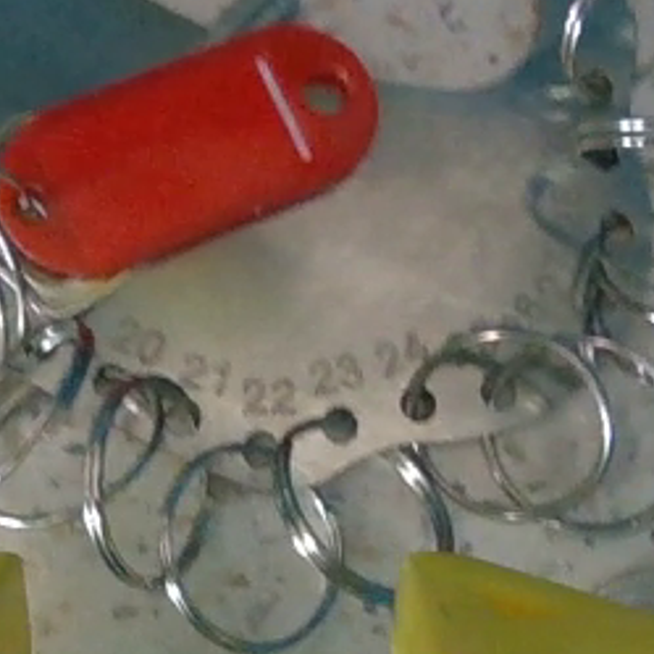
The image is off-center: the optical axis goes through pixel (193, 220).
Provide the 3D position vector of the red-tagged key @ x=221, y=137 in the camera's frame, axes x forward, y left, z up, in centimeters. [12.5, -0.3, 1.0]
